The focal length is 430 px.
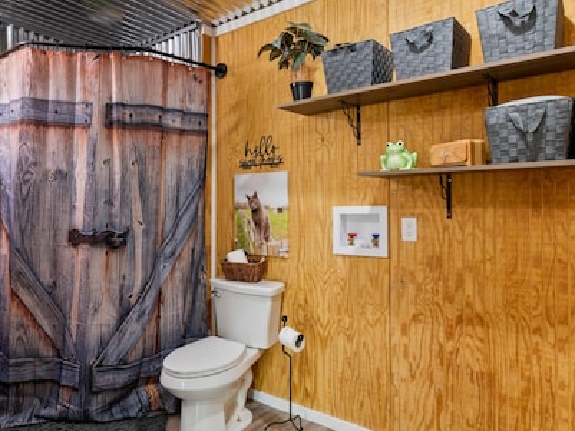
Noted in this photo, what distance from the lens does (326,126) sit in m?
2.54

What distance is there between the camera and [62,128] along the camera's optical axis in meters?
2.39

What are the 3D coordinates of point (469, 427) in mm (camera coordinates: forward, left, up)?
(2139, -842, -999)

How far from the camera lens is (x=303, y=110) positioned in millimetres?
2481

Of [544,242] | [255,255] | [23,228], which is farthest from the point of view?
[255,255]

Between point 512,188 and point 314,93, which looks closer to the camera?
point 512,188

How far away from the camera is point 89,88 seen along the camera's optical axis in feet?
7.94

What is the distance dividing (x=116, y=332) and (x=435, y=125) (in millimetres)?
2081

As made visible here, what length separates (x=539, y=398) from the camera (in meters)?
1.99

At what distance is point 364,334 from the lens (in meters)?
2.42

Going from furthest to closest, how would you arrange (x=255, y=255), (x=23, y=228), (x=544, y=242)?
(x=255, y=255) > (x=23, y=228) > (x=544, y=242)

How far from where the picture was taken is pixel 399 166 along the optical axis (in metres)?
2.08

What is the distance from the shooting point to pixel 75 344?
2378 millimetres

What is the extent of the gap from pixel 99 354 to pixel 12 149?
1.31m

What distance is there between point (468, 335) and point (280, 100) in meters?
1.67

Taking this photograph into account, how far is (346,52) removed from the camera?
2.16 m

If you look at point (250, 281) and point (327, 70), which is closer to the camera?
point (327, 70)

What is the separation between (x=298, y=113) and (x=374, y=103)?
1.50ft

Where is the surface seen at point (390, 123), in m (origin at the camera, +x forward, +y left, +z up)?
(2.33, -0.52, 0.48)

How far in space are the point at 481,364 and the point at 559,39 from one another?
141cm

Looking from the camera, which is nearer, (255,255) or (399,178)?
(399,178)

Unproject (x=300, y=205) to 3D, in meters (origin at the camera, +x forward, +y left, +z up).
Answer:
(2.64, -0.07, 0.06)

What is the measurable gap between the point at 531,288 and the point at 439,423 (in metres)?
0.79
